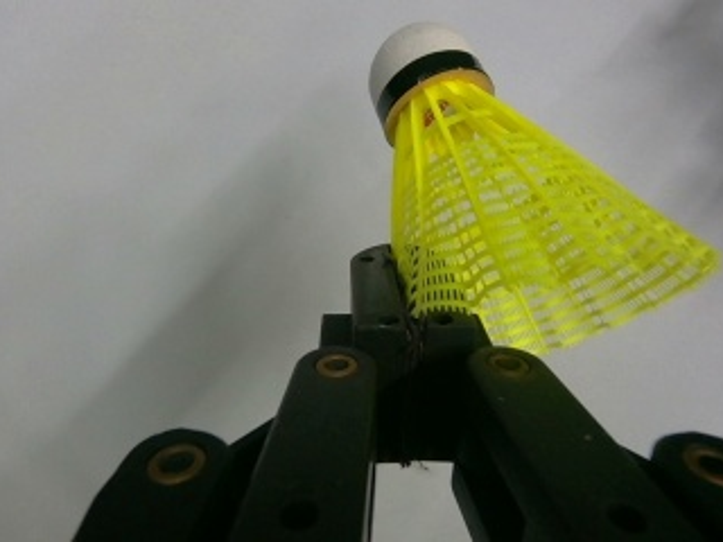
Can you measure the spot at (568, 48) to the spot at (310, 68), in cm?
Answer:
about 13.4 cm
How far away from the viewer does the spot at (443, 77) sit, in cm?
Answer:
about 9.1 cm
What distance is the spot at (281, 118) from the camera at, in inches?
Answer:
about 8.7 in
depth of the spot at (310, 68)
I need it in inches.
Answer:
about 9.0 in
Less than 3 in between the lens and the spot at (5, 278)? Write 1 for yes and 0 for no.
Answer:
0
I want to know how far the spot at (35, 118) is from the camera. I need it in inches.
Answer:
about 8.0 in
